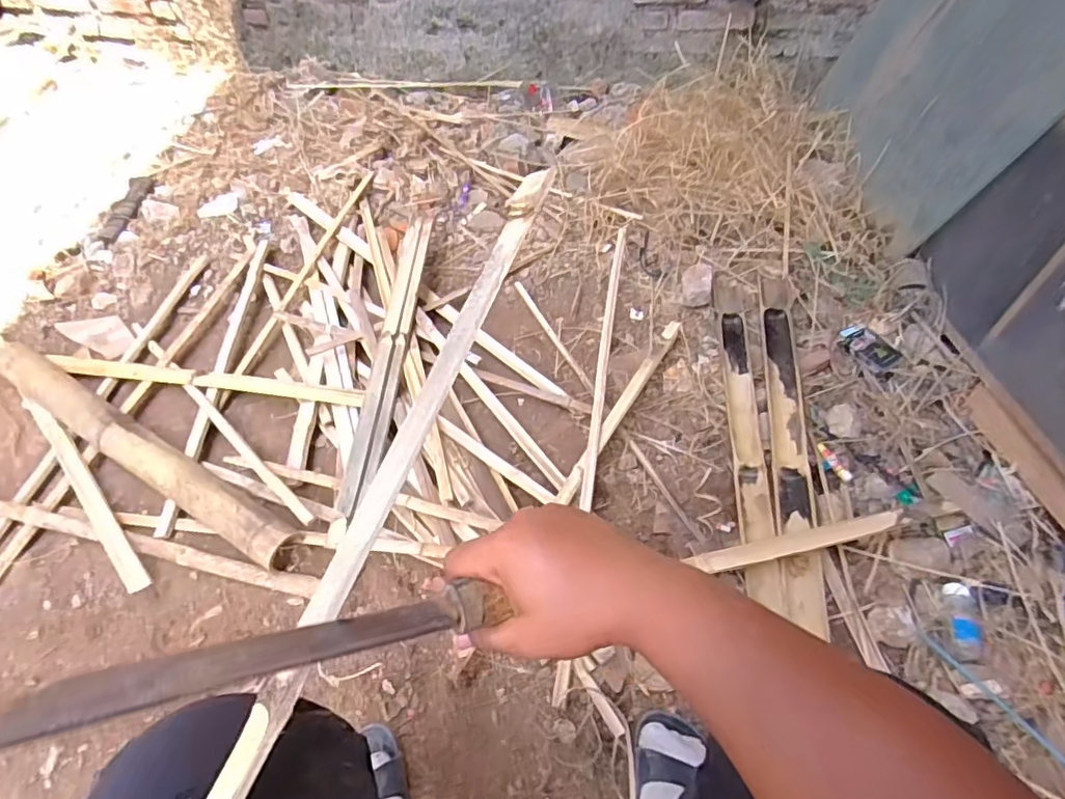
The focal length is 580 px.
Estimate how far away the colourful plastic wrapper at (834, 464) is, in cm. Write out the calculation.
Edge pixels: (818, 443), (848, 482)
Actual span: about 8.2 cm
Apparent span = sqrt((848 - 818)^2 + (482 - 443)^2) = 49 px
Distance from the camera = focal length * actual span / apparent span = 580 * 8.2 / 49 = 97.1 cm
